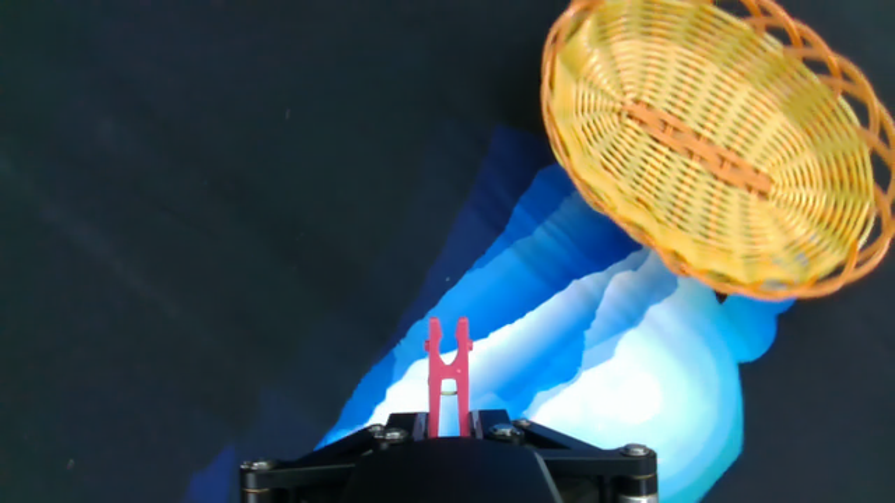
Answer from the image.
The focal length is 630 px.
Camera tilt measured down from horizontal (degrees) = 81
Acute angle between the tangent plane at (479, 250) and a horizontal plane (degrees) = 0
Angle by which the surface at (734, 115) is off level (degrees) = 7
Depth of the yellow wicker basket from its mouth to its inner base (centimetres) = 3
